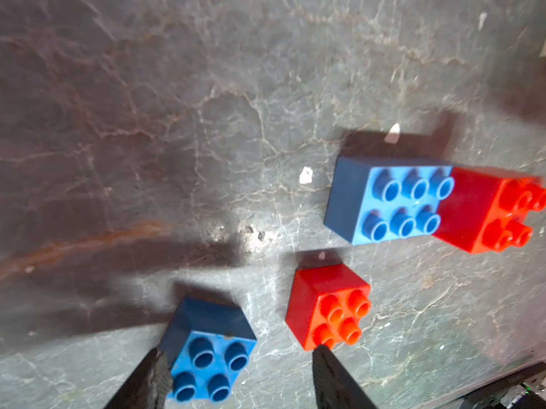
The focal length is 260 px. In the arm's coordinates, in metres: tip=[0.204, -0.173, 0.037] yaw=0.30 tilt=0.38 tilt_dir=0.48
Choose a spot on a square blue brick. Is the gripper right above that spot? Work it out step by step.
Square blue brick: at (208, 367)
Spot straight below the gripper: (231, 342)
Offset right in the picture ~ -0.012 m
Offset up in the picture ~ -0.004 m
Picture right, in the arm's axes = (cos(yaw), sin(yaw)) = (cos(0.30), sin(0.30)) = (0.955, 0.296)
Picture up, in the arm's axes = (-sin(yaw), cos(yaw)) = (-0.296, 0.955)
Move = offset right * picture right + offset up * picture up = -0.012 * (0.955, 0.296) + (-0.004) * (-0.296, 0.955) = (-0.010, -0.007) m
Goal = tip + move = (0.204, -0.173) + (-0.010, -0.007) = (0.194, -0.180) m
Length of the move = sqrt((-0.010)**2 + (-0.007)**2) = 0.012 m
Lined up (within 0.02 m)? 0.012 < 0.02, so yes
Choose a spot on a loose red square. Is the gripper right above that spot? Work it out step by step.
Loose red square: at (329, 308)
Spot straight below the gripper: (231, 342)
Offset right in the picture ~ 0.044 m
Offset up in the picture ~ 0.003 m
Picture right, in the arm's axes = (cos(yaw), sin(yaw)) = (cos(0.30), sin(0.30)) = (0.955, 0.296)
Picture up, in the arm's axes = (-sin(yaw), cos(yaw)) = (-0.296, 0.955)
Move = offset right * picture right + offset up * picture up = 0.044 * (0.955, 0.296) + 0.003 * (-0.296, 0.955) = (0.041, 0.016) m
Goal = tip + move = (0.204, -0.173) + (0.041, 0.016) = (0.245, -0.157) m
Length of the move = sqrt(0.041**2 + 0.016**2) = 0.044 m
Lined up (within 0.02 m)? 0.044 >= 0.02, so no
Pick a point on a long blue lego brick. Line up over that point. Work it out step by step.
Long blue lego brick: at (385, 203)
Spot straight below the gripper: (231, 342)
Offset right in the picture ~ 0.068 m
Offset up in the picture ~ 0.046 m
Picture right, in the arm's axes = (cos(yaw), sin(yaw)) = (cos(0.30), sin(0.30)) = (0.955, 0.296)
Picture up, in the arm's axes = (-sin(yaw), cos(yaw)) = (-0.296, 0.955)
Move = offset right * picture right + offset up * picture up = 0.068 * (0.955, 0.296) + 0.046 * (-0.296, 0.955) = (0.051, 0.064) m
Goal = tip + move = (0.204, -0.173) + (0.051, 0.064) = (0.255, -0.109) m
Length of the move = sqrt(0.051**2 + 0.064**2) = 0.082 m
Lined up before the move (within 0.02 m)? 0.082 >= 0.02, so no
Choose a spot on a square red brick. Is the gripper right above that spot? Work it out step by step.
Square red brick: at (497, 208)
Spot straight below the gripper: (231, 342)
Offset right in the picture ~ 0.107 m
Offset up in the picture ~ 0.045 m
Picture right, in the arm's axes = (cos(yaw), sin(yaw)) = (cos(0.30), sin(0.30)) = (0.955, 0.296)
Picture up, in the arm's axes = (-sin(yaw), cos(yaw)) = (-0.296, 0.955)
Move = offset right * picture right + offset up * picture up = 0.107 * (0.955, 0.296) + 0.045 * (-0.296, 0.955) = (0.089, 0.075) m
Goal = tip + move = (0.204, -0.173) + (0.089, 0.075) = (0.293, -0.098) m
Length of the move = sqrt(0.089**2 + 0.075**2) = 0.116 m
Lined up (within 0.02 m)? 0.116 >= 0.02, so no
